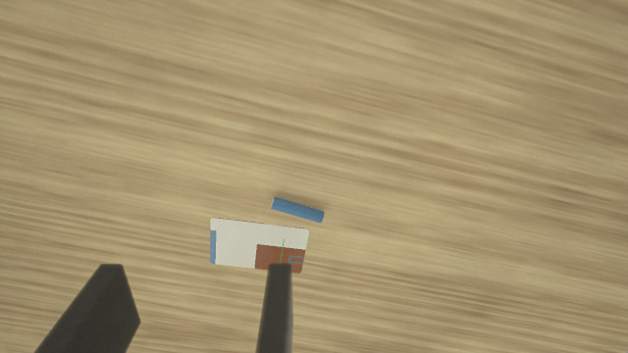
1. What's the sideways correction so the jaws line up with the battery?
Looks like 2.1 centimetres to the right.
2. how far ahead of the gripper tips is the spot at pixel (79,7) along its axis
Something like 17.3 centimetres.
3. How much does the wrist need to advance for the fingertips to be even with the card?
18.0 centimetres forward.
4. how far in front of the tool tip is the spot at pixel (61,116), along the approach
17.6 centimetres ahead.
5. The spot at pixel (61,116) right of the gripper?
nope
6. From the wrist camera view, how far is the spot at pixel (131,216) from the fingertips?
23.7 centimetres from the fingertips.
